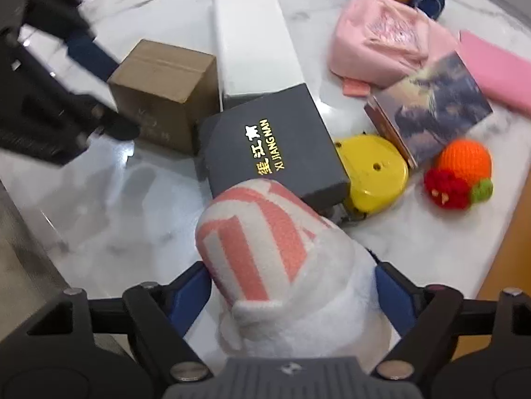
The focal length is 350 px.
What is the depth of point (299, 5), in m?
0.332
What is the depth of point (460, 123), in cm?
23.6
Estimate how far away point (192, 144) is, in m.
0.224
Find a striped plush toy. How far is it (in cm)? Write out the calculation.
Location: (271, 245)
Opposite edges: (223, 298), (372, 257)
Apparent size = sqrt((372 - 223)^2 + (298 - 257)^2) = 155 px
Actual size ≈ 5.6 cm
Depth = focal length * actual size / apparent size = 350 * 5.6 / 155 = 12.6 cm
